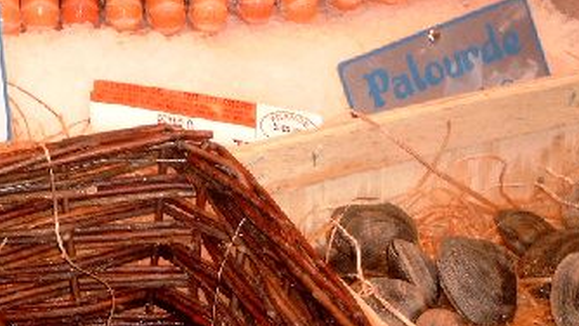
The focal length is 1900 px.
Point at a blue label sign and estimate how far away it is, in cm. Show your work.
Position in the image: (448, 59)
Opposite edges: (345, 89), (536, 33)
Apparent size = sqrt((536 - 345)^2 + (89 - 33)^2) = 199 px
True size ≈ 13.6 cm
Distance = focal length * true size / apparent size = 1900 * 13.6 / 199 = 129.8 cm
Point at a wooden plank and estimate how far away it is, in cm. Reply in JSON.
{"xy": [437, 129], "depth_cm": 121.5}
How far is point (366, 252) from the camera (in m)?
1.18
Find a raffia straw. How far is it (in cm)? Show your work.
Position in the image: (423, 160)
Opposite edges: (352, 111), (493, 208)
Apparent size = sqrt((493 - 352)^2 + (208 - 111)^2) = 171 px
True size ≈ 10.8 cm
Distance = focal length * true size / apparent size = 1900 * 10.8 / 171 = 120.0 cm
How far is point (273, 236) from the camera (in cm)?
100.8
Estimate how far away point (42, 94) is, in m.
1.27
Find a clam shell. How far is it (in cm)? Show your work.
Position in the image: (479, 280)
Opposite edges: (449, 238), (507, 323)
Apparent size = sqrt((507 - 449)^2 + (323 - 238)^2) = 103 px
True size ≈ 6.2 cm
Distance = focal length * true size / apparent size = 1900 * 6.2 / 103 = 114.4 cm
